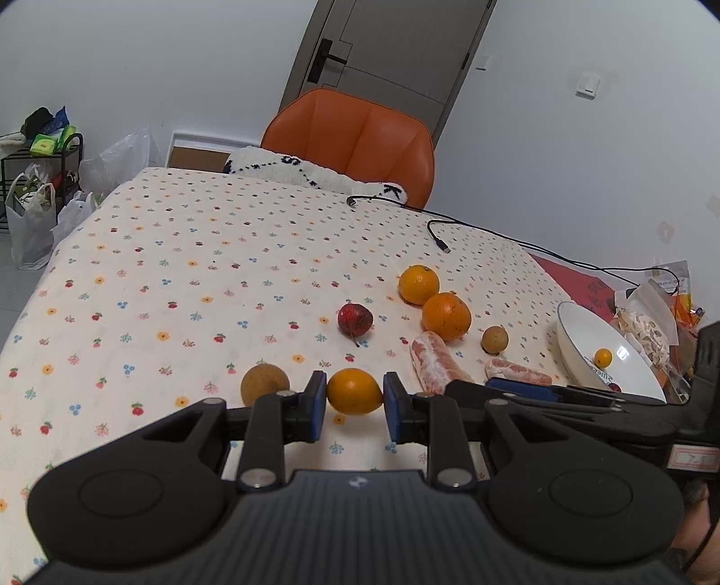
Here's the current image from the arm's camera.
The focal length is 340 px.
Q: Say the depth of the surface at x=629, y=183.
A: 765 mm.
Q: Distance, the surface at x=96, y=364 to the surface at x=624, y=408?
A: Roughly 318 mm.
Q: How much farther from the camera is the surface at x=518, y=149 than the surface at x=96, y=364?
A: My estimate is 1063 mm.
